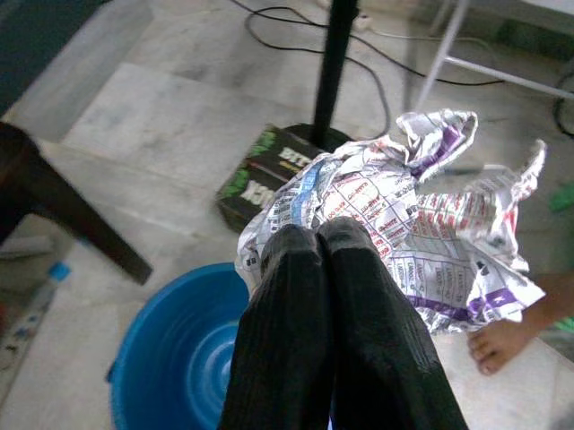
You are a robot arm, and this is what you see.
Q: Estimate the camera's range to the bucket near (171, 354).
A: 22 in.
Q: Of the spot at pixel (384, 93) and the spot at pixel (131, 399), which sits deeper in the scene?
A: The spot at pixel (384, 93).
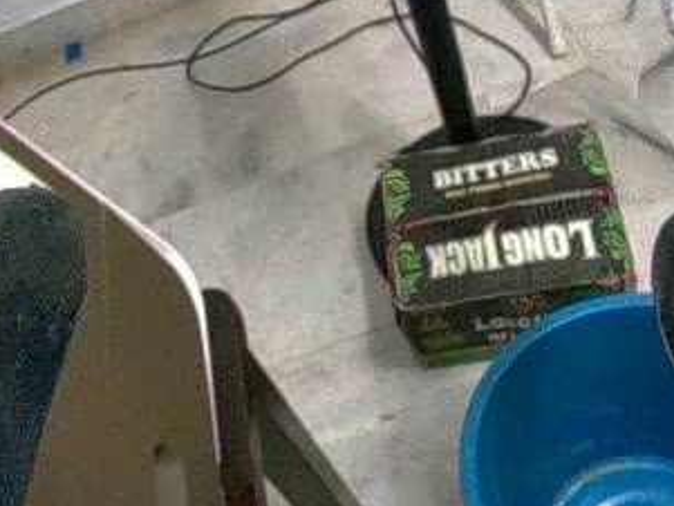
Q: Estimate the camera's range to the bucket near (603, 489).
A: 35 in.
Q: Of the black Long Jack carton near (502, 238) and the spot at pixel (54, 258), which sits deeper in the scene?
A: The black Long Jack carton near (502, 238).
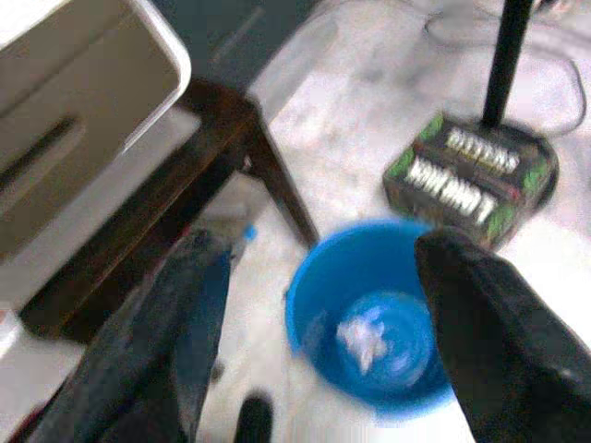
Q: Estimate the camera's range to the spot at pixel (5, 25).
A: 11 in.
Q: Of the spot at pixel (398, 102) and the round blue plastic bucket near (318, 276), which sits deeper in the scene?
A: The spot at pixel (398, 102).
